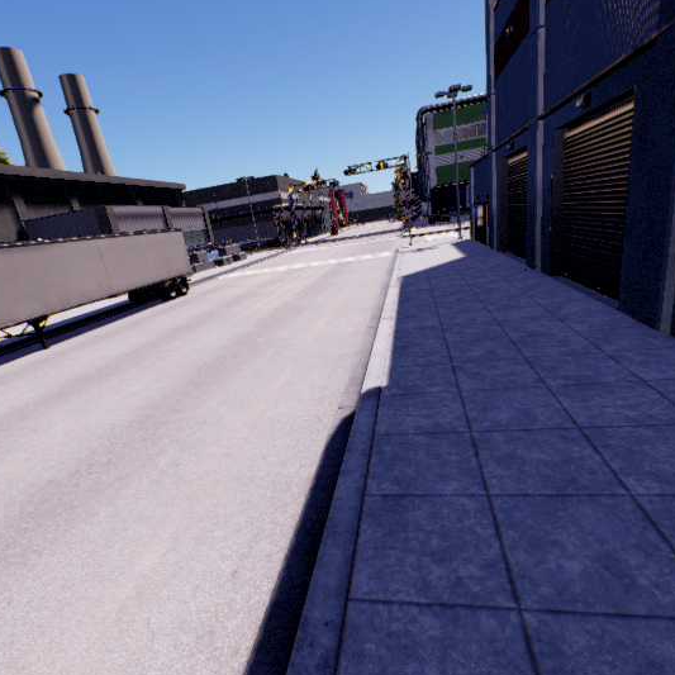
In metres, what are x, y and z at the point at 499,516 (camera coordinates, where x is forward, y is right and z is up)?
(3.71, 1.50, -1.66)

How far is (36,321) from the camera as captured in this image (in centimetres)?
1525

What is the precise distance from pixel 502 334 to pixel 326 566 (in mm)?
6689

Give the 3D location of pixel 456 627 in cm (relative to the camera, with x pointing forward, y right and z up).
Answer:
(275, 83, -203)

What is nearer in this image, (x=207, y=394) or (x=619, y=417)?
(x=619, y=417)

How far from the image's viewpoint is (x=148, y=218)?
36796 mm

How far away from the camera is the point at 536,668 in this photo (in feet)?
8.02

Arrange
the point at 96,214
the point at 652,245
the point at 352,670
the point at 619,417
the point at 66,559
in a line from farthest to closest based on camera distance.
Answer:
the point at 96,214, the point at 652,245, the point at 619,417, the point at 66,559, the point at 352,670

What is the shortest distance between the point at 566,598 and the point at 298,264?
3359 centimetres

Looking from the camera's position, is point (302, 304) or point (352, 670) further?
point (302, 304)

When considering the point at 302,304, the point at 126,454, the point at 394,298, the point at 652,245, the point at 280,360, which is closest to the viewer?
the point at 126,454

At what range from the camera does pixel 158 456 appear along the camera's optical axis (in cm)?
620

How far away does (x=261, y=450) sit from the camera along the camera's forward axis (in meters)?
5.96

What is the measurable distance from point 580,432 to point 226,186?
70350 millimetres

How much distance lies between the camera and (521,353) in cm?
749

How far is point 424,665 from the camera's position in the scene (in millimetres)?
2536

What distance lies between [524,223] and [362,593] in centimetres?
1830

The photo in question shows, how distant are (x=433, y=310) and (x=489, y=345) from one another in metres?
3.45

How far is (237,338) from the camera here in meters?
12.8

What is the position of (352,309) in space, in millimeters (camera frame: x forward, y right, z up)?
(14440, 535, 955)

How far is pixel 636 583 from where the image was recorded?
2906 millimetres

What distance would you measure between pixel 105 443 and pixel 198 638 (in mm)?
4736
